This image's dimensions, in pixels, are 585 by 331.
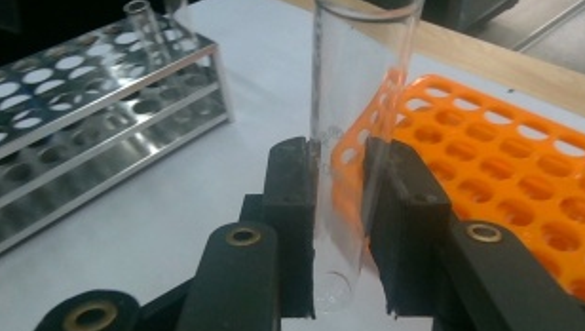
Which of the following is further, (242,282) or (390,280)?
(390,280)

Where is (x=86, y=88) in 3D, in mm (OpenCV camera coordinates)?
(-137, -51, 282)

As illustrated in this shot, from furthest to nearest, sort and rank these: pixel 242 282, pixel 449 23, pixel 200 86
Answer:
pixel 449 23 → pixel 200 86 → pixel 242 282

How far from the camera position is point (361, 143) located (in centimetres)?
7.6

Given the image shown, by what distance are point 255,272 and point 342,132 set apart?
2.9cm

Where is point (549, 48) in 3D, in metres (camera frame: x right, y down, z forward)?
(1.075, -0.488, 1.683)

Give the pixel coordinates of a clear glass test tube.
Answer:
(363, 63)

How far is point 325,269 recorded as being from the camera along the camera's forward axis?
0.312 ft

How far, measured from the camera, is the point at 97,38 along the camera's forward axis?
33.3cm

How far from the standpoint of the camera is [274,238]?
73 millimetres

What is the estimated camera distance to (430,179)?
8.4 cm

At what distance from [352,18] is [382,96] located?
14mm

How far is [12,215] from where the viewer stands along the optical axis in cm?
27.5

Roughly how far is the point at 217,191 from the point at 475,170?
174 millimetres

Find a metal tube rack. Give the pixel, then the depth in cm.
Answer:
(50, 149), 28.4 cm

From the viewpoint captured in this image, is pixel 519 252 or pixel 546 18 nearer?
pixel 519 252

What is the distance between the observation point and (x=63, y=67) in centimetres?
30.3

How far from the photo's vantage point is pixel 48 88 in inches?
11.22

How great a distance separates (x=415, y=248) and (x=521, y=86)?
0.383 meters
